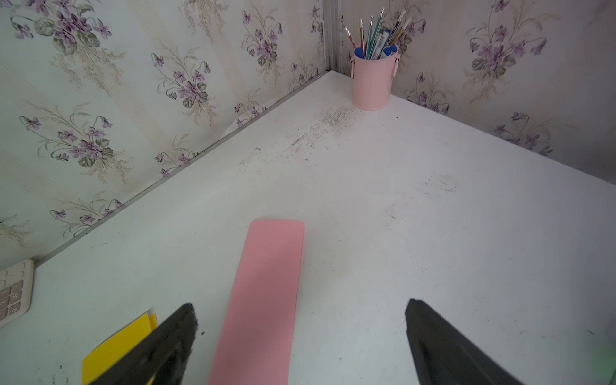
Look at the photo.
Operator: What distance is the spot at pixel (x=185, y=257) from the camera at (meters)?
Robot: 0.398 m or so.
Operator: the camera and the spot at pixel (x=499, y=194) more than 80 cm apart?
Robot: no
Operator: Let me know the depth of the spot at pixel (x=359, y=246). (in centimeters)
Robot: Estimated at 35.8 cm.
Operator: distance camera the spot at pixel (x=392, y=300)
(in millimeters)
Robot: 307 mm.
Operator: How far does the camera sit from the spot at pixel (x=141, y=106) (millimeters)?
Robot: The spot at pixel (x=141, y=106) sits about 457 mm away.
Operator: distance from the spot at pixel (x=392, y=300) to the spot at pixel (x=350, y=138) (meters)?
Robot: Around 0.323 m, point to point.
